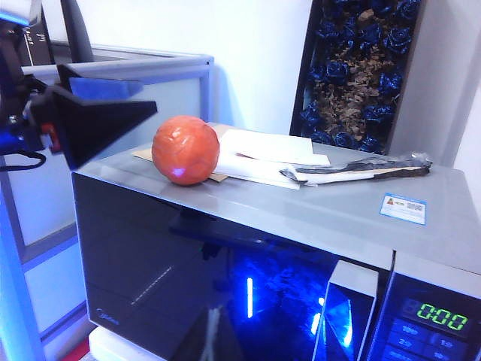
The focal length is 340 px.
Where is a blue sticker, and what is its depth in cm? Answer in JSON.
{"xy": [403, 208], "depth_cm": 37.9}
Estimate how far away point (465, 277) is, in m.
0.28
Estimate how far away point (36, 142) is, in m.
0.25
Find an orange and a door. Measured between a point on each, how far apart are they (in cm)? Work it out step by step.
Orange: pixel (186, 149), depth ≈ 35.5 cm
Door: pixel (173, 262), depth ≈ 38.7 cm
Gap in the image plane ≈ 12.7 cm
Depth gap = 38.7 - 35.5 = 3.2 cm
Distance = sqrt(gap in the image plane^2 + depth gap^2) = sqrt(12.7^2 + 3.2^2) = 13.1 cm
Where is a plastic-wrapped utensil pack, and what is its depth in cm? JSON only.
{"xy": [360, 168], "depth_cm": 45.5}
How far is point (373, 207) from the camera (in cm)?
37.8
